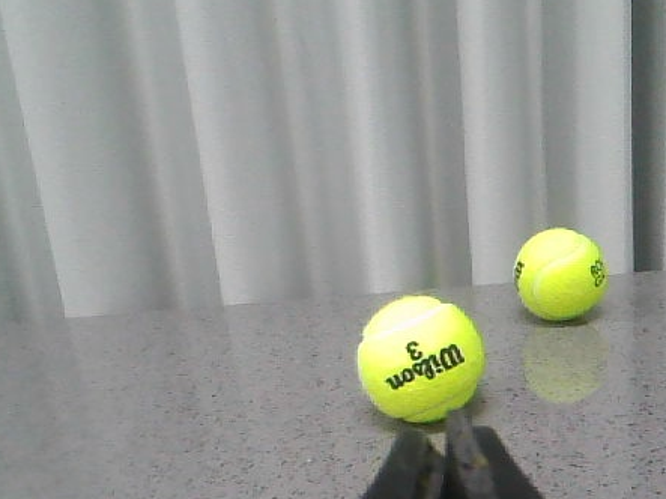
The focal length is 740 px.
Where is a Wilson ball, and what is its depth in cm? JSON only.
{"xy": [421, 358], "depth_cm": 37.1}
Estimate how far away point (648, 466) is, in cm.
33.8
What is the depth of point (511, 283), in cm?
67.7
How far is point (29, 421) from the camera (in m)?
0.454
